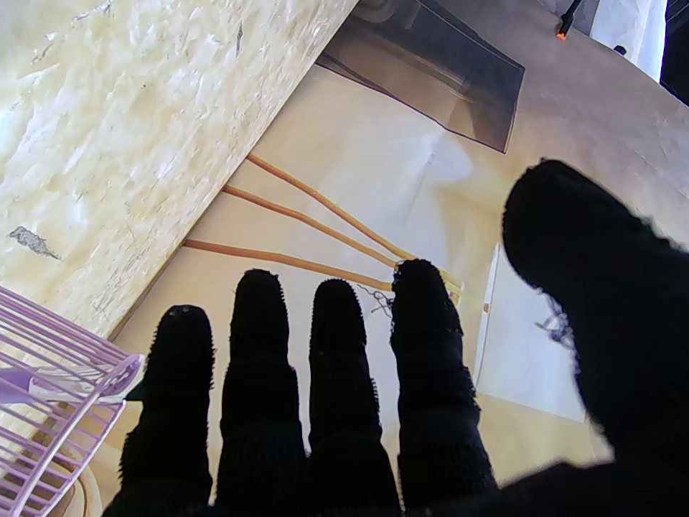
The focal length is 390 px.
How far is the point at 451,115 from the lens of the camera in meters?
0.701

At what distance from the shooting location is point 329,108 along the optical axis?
643mm

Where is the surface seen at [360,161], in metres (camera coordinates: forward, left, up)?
(0.605, -0.025, 0.149)

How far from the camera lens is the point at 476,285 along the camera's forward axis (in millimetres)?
548

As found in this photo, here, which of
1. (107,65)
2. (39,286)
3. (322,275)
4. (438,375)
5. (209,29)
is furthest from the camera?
(322,275)

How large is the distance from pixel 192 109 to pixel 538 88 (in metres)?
0.753

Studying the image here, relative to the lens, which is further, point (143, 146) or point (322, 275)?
point (322, 275)

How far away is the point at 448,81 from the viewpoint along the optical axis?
0.748 m

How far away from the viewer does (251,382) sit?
9.6 cm

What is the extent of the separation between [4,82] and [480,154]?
64.1 cm

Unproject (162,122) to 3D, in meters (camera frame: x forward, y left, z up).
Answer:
(0.302, 0.136, 0.102)

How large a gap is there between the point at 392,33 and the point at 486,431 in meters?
0.737

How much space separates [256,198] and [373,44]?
1.384 ft

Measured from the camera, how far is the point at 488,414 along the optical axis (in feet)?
1.581

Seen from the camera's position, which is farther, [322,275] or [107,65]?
[322,275]

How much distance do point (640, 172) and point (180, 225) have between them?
0.866m

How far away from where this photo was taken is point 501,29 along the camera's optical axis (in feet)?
2.889

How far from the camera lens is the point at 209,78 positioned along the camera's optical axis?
13.22 inches

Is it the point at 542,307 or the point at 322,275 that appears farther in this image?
the point at 542,307

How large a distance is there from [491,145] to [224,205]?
46.9cm

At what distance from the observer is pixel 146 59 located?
0.243 meters

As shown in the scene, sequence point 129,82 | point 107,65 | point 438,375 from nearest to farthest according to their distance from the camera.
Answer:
1. point 438,375
2. point 107,65
3. point 129,82

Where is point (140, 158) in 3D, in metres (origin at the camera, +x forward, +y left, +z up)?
(0.302, 0.153, 0.075)
